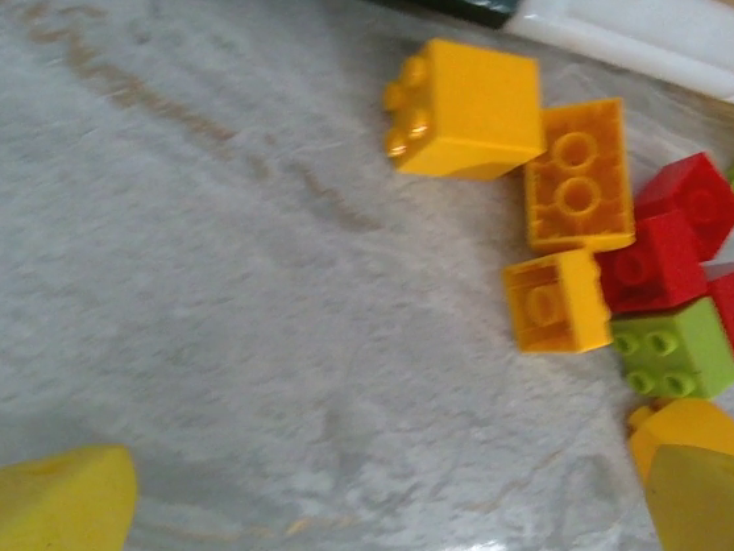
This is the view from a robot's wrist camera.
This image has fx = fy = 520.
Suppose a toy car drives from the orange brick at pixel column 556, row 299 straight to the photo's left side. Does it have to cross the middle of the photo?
yes
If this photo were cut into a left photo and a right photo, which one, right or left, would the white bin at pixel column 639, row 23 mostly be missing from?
left
